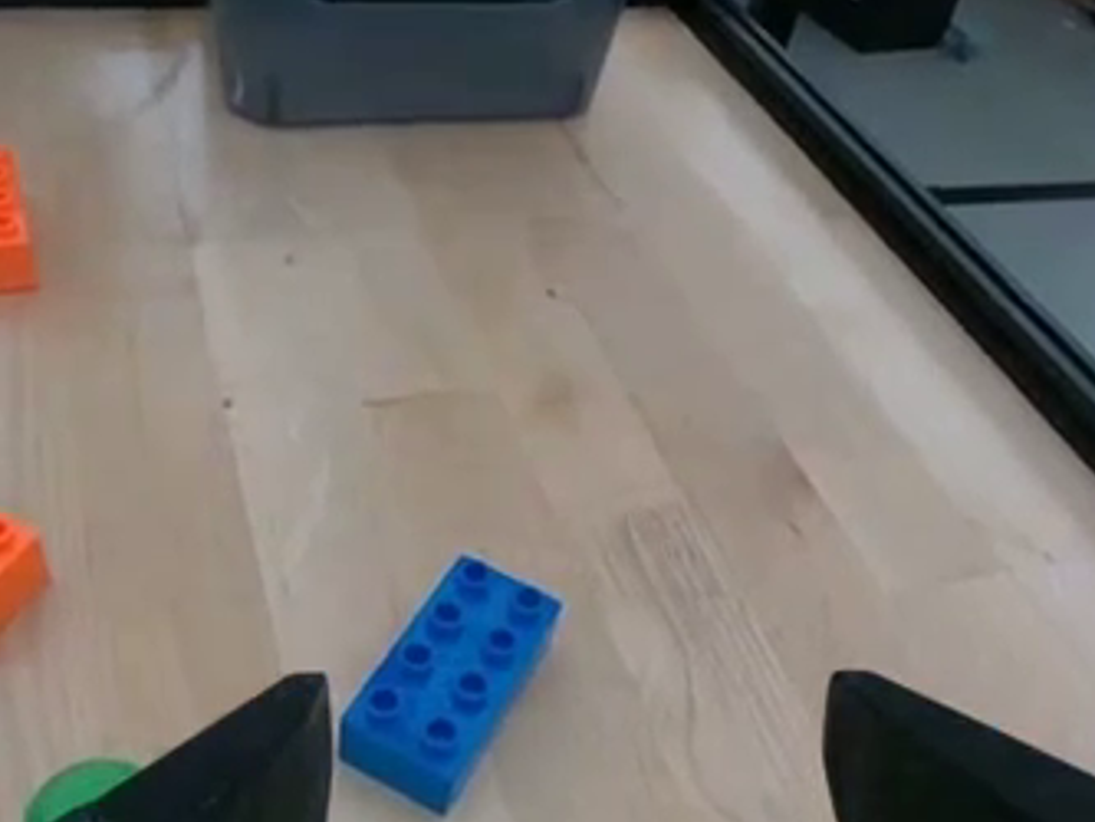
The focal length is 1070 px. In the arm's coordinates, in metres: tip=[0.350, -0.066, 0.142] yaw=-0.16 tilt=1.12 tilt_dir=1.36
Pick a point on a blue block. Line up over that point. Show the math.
Blue block: at (452, 675)
Going straight down, the gripper lands: below the image
Gap right in the image ≈ -0.002 m
Gap up in the image ≈ 0.097 m
Image right, in the arm's axes = (cos(yaw), sin(yaw)) = (cos(-0.16), sin(-0.16)) = (0.987, -0.159)
Image up, in the arm's axes = (-sin(yaw), cos(yaw)) = (0.159, 0.987)
Move = gap right × image right + gap up × image up = -0.002 × (0.987, -0.159) + 0.097 × (0.159, 0.987) = (0.013, 0.096) m
Goal = tip + move = (0.350, -0.066) + (0.013, 0.096) = (0.363, 0.030) m
Distance to move = √(0.013² + 0.096²) = 0.097 m
Lined up to begin with (within 0.02 m)? 0.097 ≥ 0.02, so no
